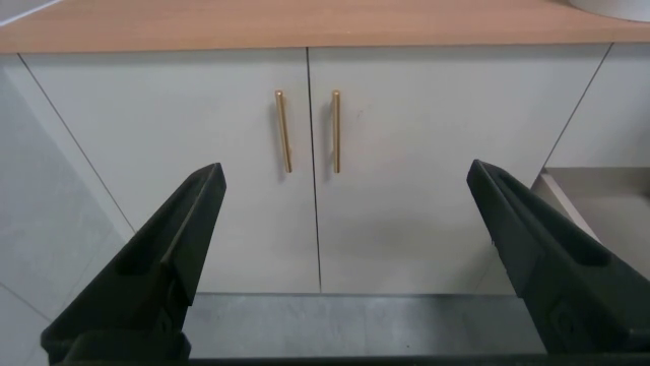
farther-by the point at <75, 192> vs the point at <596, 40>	20 cm.
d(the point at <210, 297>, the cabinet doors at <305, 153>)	72 cm.
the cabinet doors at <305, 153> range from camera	56 cm.
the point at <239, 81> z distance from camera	46 cm.
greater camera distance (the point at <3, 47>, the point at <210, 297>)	The point at <210, 297>.
